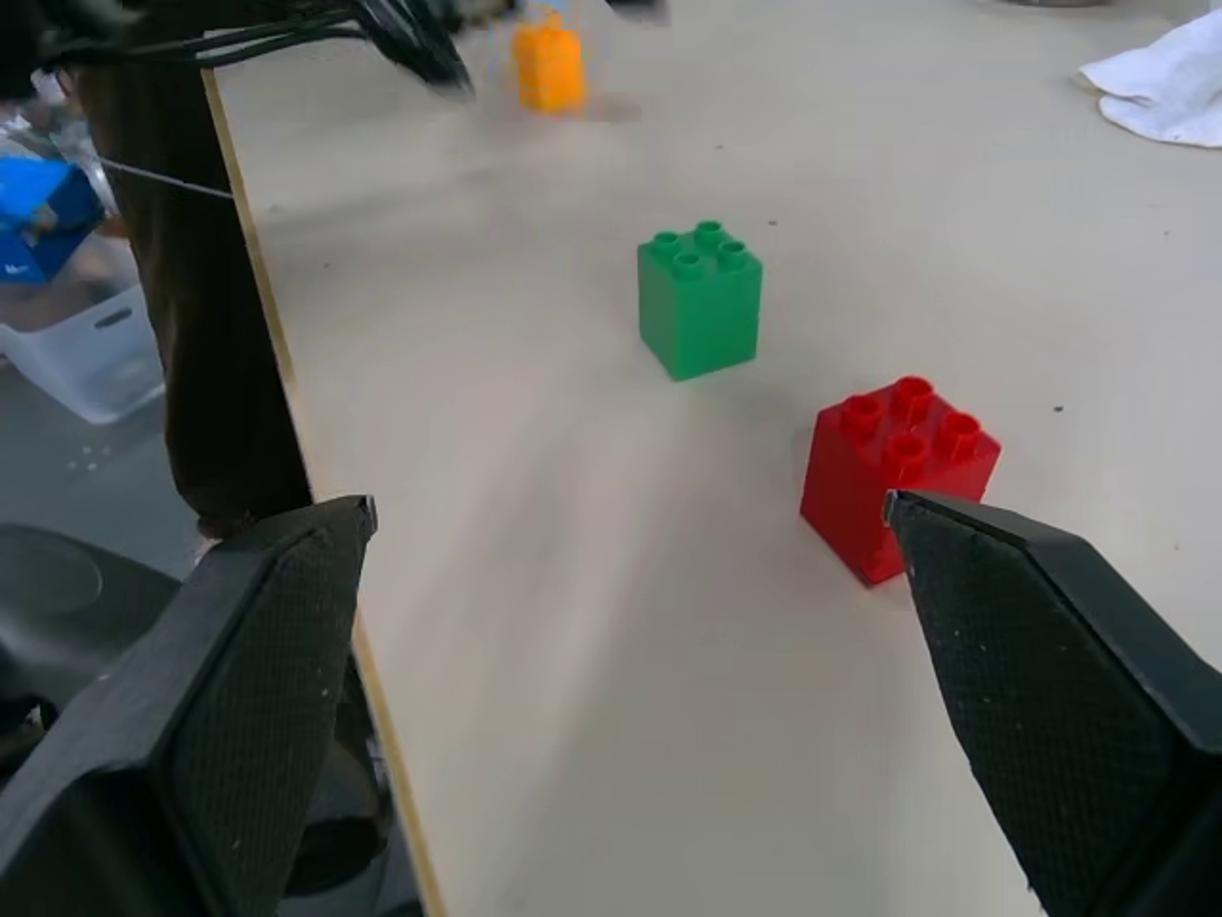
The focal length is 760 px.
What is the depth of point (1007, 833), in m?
0.076
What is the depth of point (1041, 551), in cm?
7.6
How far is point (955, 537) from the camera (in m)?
0.088
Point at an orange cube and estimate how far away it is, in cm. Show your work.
Pixel: (548, 63)
Opposite edges: (519, 70), (581, 60)
Size in the image = sqrt((581 - 519)**2 + (70 - 60)**2) = 63 px
Physical size ~ 3.7 cm
Distance from the camera = focal length * physical size / size in the image = 760 * 3.7 / 63 = 44.6 cm
